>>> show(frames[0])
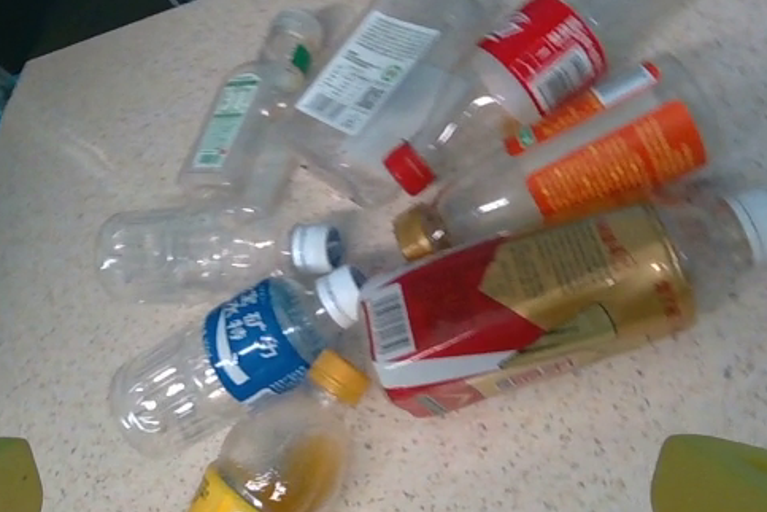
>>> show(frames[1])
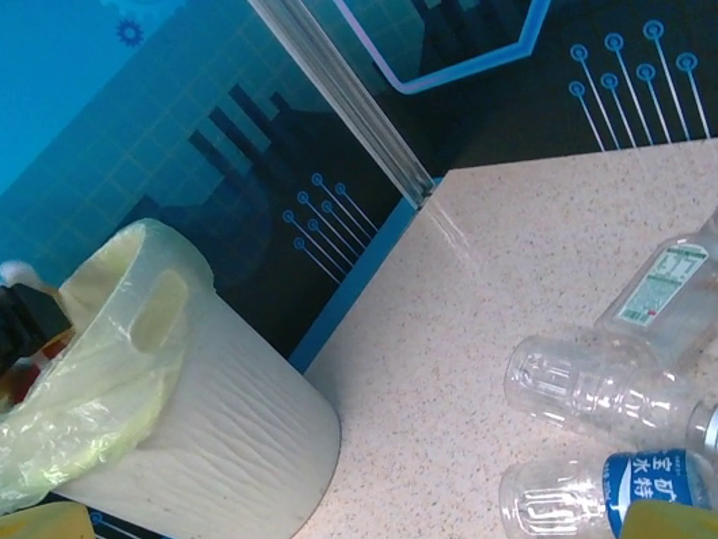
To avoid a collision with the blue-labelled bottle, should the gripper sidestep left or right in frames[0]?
right
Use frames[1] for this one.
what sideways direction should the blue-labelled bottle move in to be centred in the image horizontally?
left
